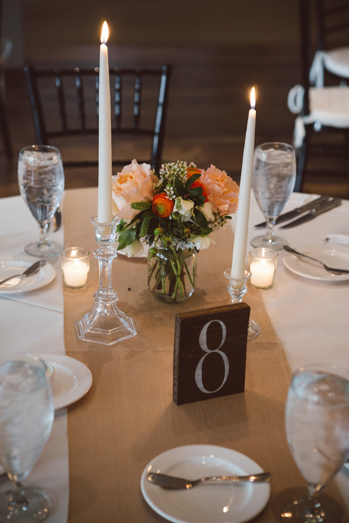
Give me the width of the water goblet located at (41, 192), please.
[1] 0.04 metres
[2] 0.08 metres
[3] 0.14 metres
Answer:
[2] 0.08 metres
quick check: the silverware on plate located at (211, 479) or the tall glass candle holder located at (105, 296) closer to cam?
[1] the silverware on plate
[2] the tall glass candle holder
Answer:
[1] the silverware on plate
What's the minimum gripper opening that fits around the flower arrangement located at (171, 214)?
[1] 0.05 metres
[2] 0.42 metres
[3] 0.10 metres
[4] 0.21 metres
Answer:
[4] 0.21 metres
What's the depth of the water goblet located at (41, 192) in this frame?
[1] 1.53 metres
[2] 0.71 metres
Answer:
[1] 1.53 metres
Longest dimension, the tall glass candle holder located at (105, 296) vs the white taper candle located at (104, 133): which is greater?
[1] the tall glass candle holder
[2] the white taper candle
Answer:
[2] the white taper candle
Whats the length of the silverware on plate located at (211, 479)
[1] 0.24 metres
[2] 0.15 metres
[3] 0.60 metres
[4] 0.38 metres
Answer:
[2] 0.15 metres
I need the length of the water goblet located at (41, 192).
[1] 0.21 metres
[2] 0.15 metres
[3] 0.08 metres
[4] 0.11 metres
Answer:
[1] 0.21 metres
